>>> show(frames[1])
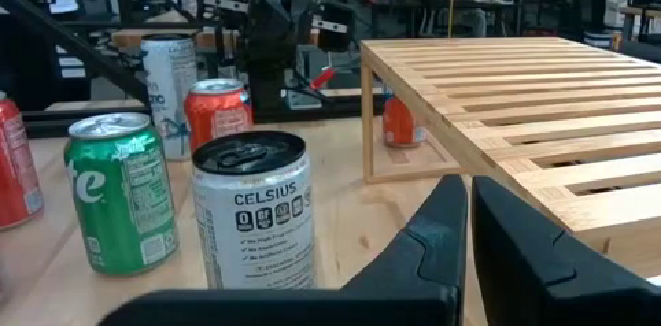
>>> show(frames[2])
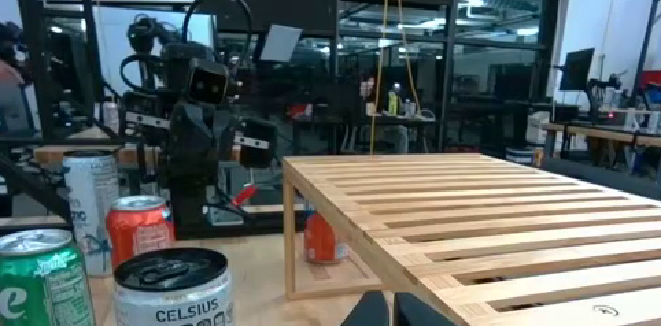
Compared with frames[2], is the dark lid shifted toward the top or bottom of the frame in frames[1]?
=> top
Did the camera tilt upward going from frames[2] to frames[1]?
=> no
